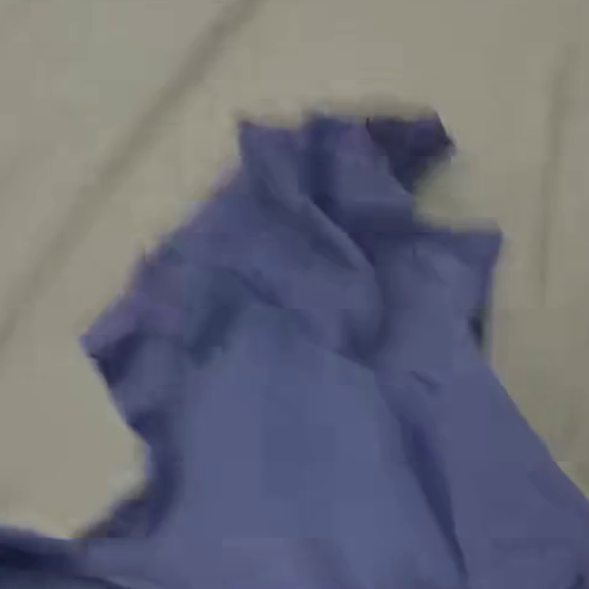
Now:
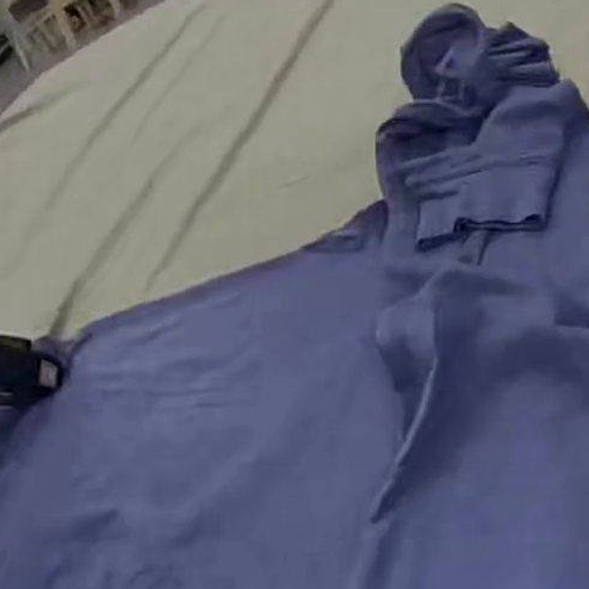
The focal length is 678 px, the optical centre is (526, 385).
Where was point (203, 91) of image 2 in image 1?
[97, 41]
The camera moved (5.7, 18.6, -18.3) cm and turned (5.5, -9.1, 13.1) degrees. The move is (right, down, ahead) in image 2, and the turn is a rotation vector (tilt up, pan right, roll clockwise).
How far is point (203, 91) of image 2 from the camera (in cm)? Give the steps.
In image 1: (97, 41)
Lens distortion: too large to triangulate
Depth by eye ≈ 68.1 cm
